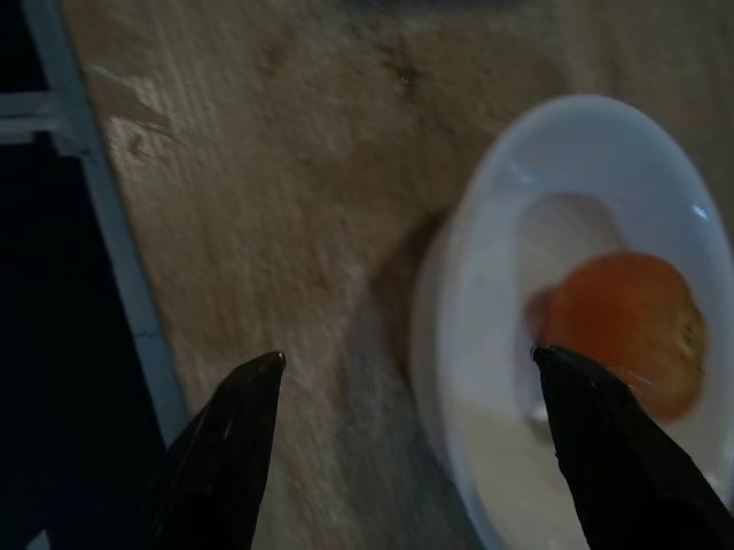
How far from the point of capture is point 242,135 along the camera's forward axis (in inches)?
5.43

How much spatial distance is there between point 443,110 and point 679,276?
0.11 meters

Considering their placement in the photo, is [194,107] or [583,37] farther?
[583,37]

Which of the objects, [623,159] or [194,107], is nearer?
[194,107]

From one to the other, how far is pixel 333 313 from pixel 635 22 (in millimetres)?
247

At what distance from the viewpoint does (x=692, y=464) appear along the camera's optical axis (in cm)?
7.0

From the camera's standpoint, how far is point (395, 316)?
0.519 ft

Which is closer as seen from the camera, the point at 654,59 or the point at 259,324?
the point at 259,324

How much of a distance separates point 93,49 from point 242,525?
0.401 feet

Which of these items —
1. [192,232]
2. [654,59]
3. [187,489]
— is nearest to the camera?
[187,489]

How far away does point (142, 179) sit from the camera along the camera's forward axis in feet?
0.41

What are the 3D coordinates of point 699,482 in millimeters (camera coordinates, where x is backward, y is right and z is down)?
(-67, 48, 31)

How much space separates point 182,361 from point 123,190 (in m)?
0.05

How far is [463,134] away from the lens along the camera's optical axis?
7.13 inches

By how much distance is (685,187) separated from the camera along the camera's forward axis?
0.21 meters

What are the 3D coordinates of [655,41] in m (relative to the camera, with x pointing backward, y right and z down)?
(-0.265, 0.167, -0.133)

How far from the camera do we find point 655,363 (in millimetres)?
154

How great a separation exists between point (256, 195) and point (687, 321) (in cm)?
15.1

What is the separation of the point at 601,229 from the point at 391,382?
125 millimetres

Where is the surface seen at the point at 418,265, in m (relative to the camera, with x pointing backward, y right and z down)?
(-0.164, 0.018, -0.002)

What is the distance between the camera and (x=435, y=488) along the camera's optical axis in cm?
16.0

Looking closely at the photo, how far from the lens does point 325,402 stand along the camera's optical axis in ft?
0.47

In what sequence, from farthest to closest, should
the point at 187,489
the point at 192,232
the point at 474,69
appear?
the point at 474,69 > the point at 192,232 > the point at 187,489
